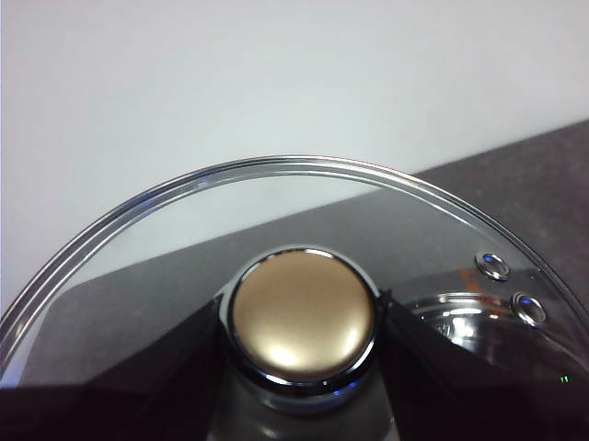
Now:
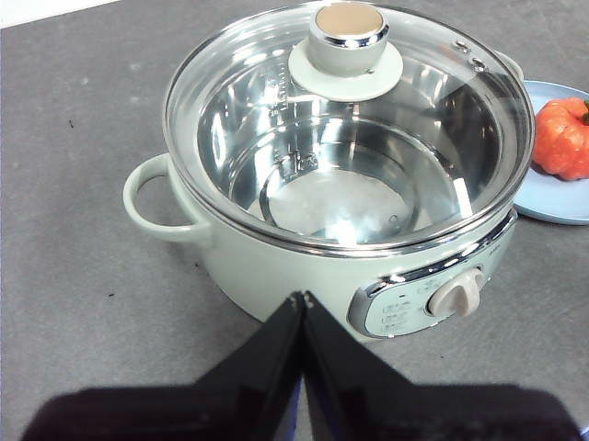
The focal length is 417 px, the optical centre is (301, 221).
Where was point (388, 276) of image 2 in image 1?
out of view
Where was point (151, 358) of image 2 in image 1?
out of view
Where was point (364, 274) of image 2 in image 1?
out of view
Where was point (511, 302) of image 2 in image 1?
out of view
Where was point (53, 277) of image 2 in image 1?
out of view
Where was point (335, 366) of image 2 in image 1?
on the gripper
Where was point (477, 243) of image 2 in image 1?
out of view
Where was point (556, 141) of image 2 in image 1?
out of view
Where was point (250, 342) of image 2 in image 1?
on the gripper
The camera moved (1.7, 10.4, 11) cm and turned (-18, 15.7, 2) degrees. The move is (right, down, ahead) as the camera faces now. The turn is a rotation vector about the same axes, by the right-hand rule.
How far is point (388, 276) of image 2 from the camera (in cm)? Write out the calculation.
Match in image 1: out of view, so can't triangulate
Estimated depth: about 22.8 cm
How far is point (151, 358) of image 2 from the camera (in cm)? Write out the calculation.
Match in image 1: out of view, so can't triangulate
Estimated depth: about 32.4 cm
